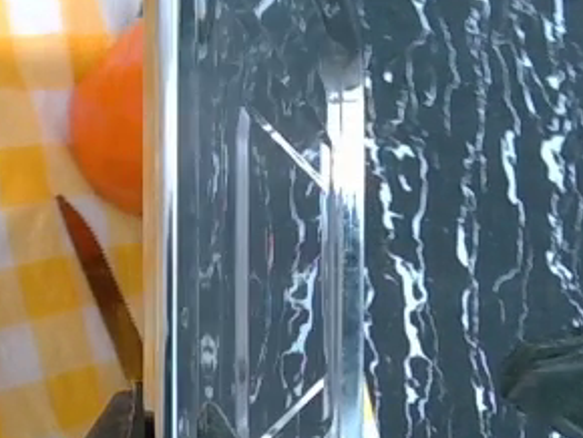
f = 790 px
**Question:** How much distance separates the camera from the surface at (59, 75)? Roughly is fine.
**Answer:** Approx. 0.37 metres

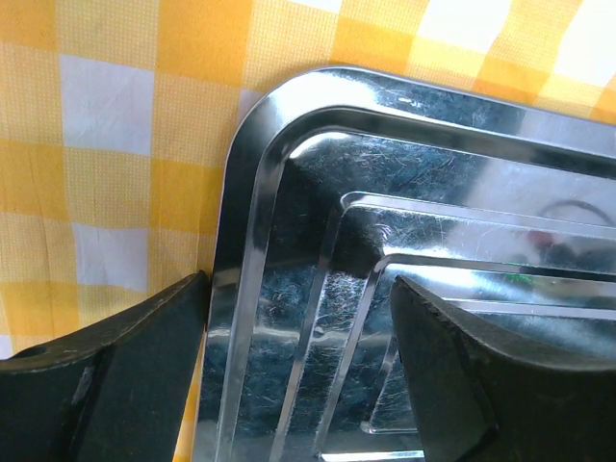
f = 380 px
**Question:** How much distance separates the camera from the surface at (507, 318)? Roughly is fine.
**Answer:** Approx. 0.17 metres

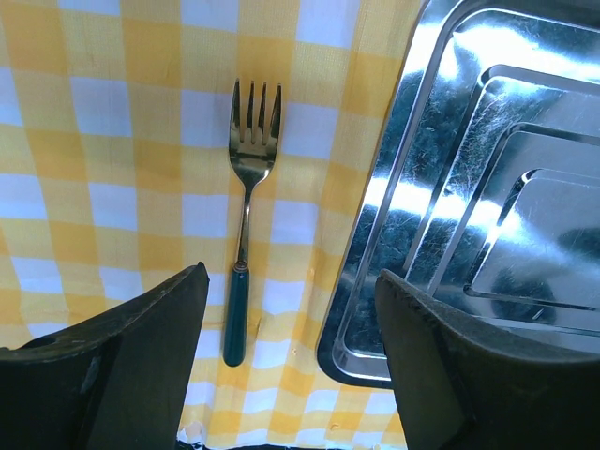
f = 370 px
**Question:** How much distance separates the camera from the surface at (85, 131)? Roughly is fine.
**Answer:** Approx. 0.18 metres

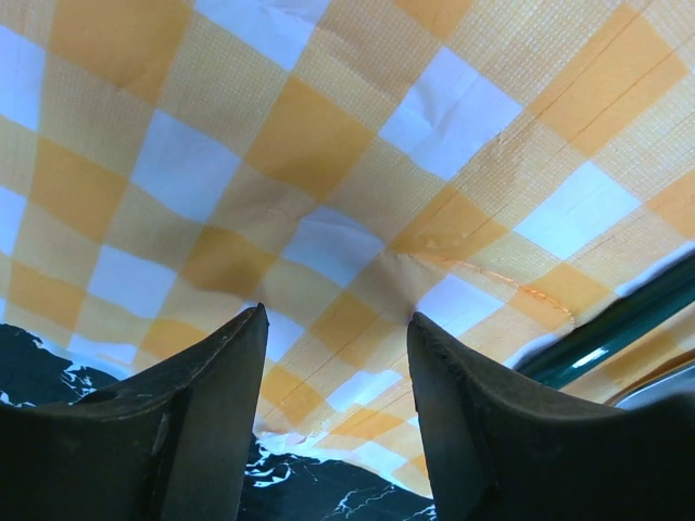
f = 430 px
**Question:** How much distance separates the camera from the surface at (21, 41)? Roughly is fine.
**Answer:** Approx. 0.10 metres

